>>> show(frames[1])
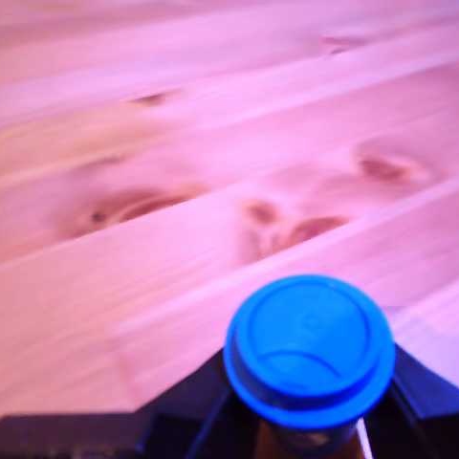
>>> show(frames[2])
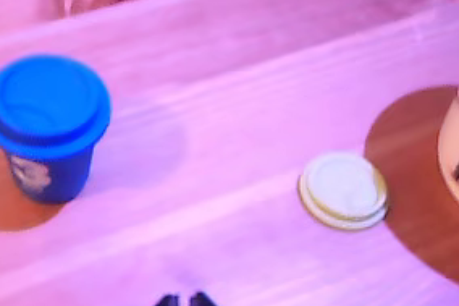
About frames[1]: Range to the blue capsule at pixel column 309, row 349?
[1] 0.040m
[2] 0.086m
[2]

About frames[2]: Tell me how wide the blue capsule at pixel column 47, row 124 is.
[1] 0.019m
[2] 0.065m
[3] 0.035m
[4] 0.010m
[3]

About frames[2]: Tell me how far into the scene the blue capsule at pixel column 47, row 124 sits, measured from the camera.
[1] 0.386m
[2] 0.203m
[2]

